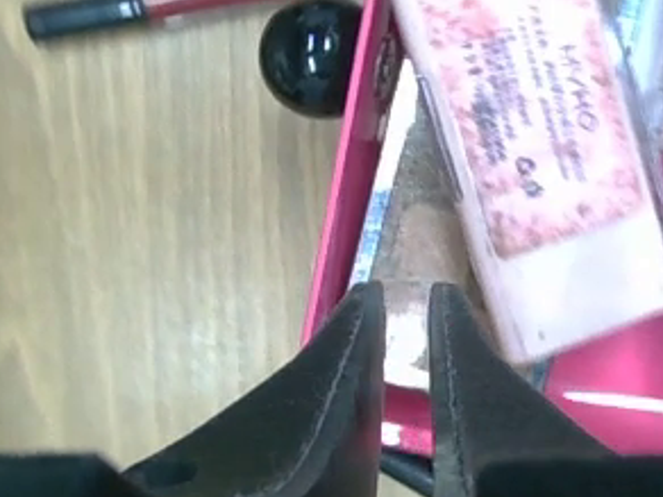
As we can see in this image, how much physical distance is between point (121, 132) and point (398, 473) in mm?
143

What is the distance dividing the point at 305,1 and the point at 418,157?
0.152ft

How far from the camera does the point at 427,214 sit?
210 millimetres

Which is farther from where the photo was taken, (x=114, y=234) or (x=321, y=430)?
(x=114, y=234)

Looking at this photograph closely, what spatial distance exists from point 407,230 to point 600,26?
6.5 cm

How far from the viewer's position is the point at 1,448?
1.039 feet

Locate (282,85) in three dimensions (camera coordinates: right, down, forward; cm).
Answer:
(-1.1, -3.9, 21.1)

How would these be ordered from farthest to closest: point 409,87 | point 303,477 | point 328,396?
point 409,87 → point 328,396 → point 303,477

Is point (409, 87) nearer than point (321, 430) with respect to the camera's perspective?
No

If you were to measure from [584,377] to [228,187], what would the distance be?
13.5 cm

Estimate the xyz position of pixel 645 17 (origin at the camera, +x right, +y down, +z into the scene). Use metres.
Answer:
(0.073, -0.053, 0.196)

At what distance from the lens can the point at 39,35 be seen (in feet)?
0.95

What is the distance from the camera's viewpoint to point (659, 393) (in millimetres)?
220

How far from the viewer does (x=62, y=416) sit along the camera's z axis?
313mm

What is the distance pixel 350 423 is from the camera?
0.10 m

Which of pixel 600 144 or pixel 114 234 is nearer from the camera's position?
pixel 600 144

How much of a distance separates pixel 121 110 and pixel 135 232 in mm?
41

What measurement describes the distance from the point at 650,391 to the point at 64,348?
191 millimetres

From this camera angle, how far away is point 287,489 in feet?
0.24

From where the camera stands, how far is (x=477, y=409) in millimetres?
91

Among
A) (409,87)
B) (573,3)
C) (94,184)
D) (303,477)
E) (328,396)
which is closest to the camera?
(303,477)

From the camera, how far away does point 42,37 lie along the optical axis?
291 millimetres

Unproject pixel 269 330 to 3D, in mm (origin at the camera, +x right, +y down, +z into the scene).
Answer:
(-20, 27, 303)
